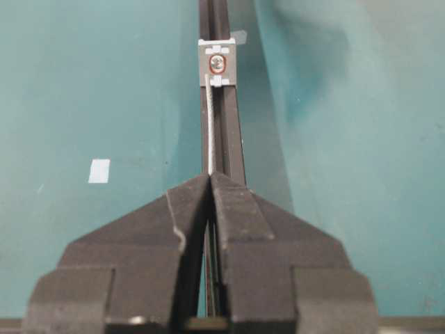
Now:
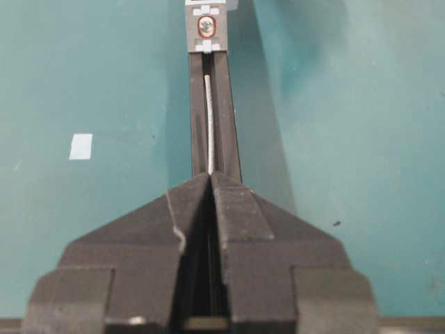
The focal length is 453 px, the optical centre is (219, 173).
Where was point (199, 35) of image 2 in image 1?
[210, 71]
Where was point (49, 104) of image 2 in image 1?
[70, 132]
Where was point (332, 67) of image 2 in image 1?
[333, 100]
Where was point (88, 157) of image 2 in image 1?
[106, 181]
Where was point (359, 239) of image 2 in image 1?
[357, 261]
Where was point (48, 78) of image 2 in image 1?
[69, 108]
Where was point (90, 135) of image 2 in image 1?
[108, 160]
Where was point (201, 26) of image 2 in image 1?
[212, 63]
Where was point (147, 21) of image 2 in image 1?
[161, 57]
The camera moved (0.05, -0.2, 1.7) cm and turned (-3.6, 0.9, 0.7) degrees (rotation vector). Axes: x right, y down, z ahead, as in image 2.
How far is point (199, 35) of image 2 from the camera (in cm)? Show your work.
Match in image 1: (210, 71)
Lens distortion: small
Corrected for the turn = (210, 71) rotated by (3.6, -0.9, -0.7) degrees = (201, 41)
Disparity in y = 41 - 35 = 6 px, too small to triangulate
Estimated depth ≈ 21.6 cm
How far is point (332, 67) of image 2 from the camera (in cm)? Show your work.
Match in image 1: (333, 100)
Lens distortion: small
Corrected for the turn = (333, 100) rotated by (3.6, -0.9, -0.7) degrees = (326, 69)
Disparity in x = 326 - 332 = -6 px, too small to triangulate
Estimated depth ≈ 26.8 cm
